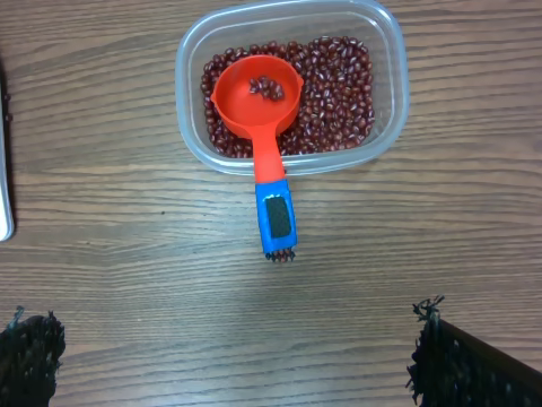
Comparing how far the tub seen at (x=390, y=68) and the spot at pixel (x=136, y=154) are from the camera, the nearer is the tub seen at (x=390, y=68).
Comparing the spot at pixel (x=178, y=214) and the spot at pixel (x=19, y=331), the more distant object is the spot at pixel (x=178, y=214).
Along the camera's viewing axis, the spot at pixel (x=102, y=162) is 32.6 cm out.
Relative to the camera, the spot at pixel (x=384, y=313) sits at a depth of 32.3 cm.
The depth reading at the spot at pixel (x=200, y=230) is 32.5 cm.
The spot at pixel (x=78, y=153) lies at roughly 32.6 cm from the camera.
